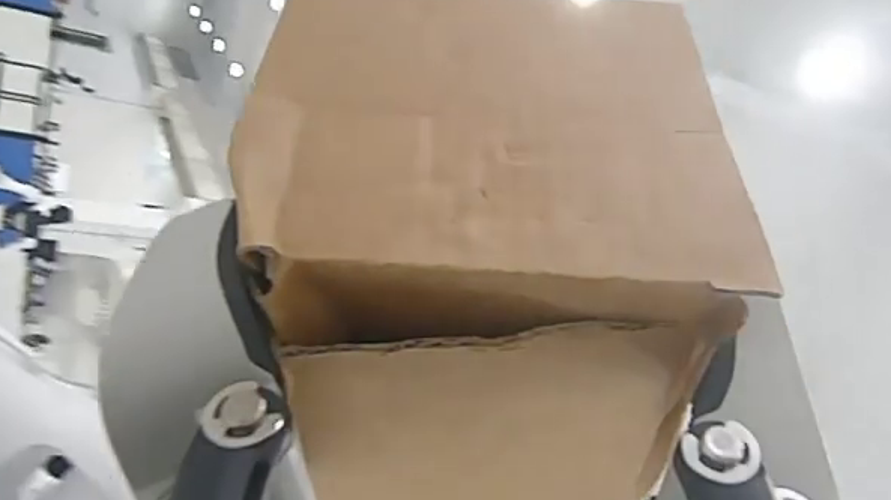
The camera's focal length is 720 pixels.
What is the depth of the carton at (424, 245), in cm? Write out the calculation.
Physical size ≈ 7.4 cm
Opposite edges: (237, 249), (766, 240)
Size in the image = √((766 - 237)² + (249 - 240)²) = 529 px
Distance = focal length · physical size / size in the image = 720 · 7.4 / 529 = 10.1 cm
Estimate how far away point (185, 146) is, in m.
8.295
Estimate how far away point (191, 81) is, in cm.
848.2
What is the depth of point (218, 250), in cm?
10.2
